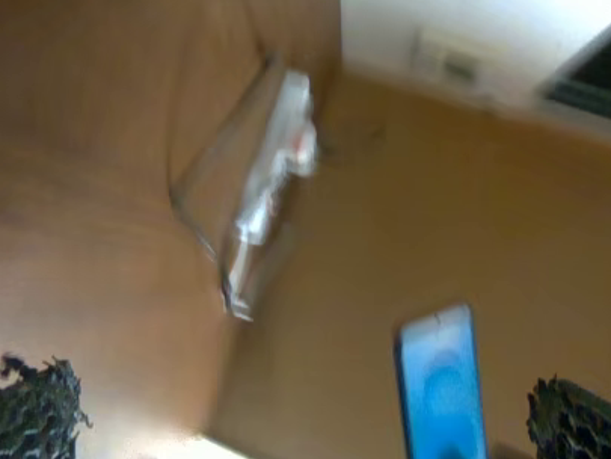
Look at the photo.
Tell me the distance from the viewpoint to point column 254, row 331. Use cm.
The depth is 101.9 cm.

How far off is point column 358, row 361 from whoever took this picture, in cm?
The depth is 97.0 cm.

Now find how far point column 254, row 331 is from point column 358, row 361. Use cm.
Approximately 22.2 cm.

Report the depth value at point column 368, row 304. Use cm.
Estimated at 97.9 cm.

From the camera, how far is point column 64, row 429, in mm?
The depth is 89 mm.

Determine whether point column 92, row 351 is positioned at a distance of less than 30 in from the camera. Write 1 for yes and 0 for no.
1

